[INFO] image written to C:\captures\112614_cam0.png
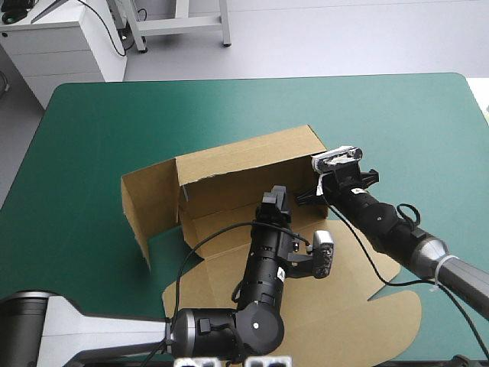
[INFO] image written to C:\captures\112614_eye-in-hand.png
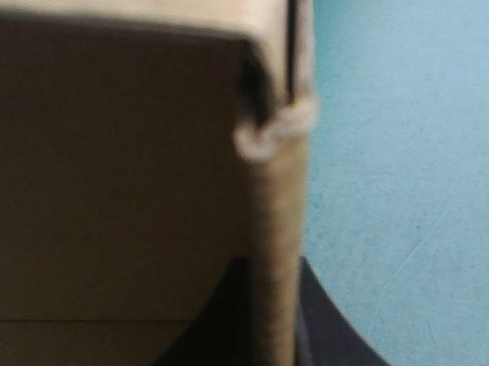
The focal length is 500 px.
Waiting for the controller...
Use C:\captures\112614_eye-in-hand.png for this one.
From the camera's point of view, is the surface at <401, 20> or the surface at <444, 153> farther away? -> The surface at <401, 20>, I'd say.
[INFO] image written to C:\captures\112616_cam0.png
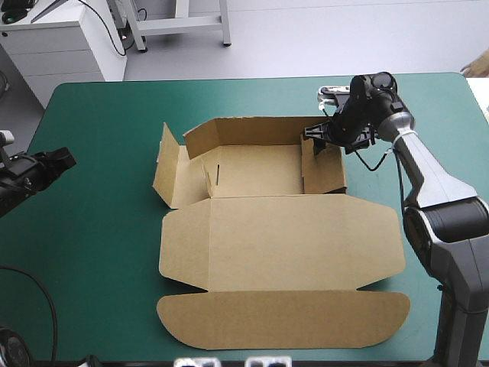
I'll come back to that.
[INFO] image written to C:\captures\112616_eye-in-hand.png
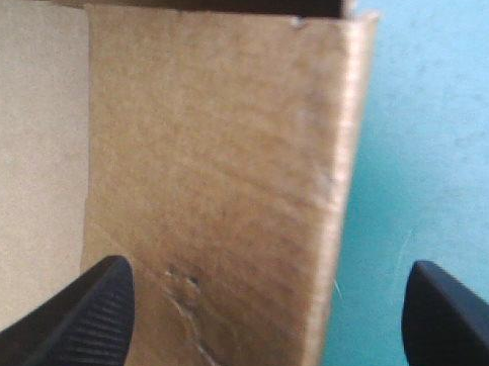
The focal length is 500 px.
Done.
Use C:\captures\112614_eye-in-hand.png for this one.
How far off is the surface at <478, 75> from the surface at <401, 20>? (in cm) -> That's roughly 6.6 centimetres.
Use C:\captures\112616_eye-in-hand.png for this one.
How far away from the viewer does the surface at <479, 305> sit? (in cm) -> The surface at <479, 305> sits about 9.6 centimetres away.
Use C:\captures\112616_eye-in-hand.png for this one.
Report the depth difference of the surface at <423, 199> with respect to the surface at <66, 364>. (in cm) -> My estimate is 9.9 centimetres.
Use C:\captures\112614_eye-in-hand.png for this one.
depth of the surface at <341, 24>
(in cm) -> Around 33.5 centimetres.
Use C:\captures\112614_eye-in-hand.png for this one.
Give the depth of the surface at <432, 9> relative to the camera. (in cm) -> Around 34.7 centimetres.
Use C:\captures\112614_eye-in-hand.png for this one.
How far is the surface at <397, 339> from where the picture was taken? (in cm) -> The surface at <397, 339> sits about 21.7 centimetres away.
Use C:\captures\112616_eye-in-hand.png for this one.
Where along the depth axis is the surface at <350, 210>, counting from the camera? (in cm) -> Its depth is about 19.3 centimetres.
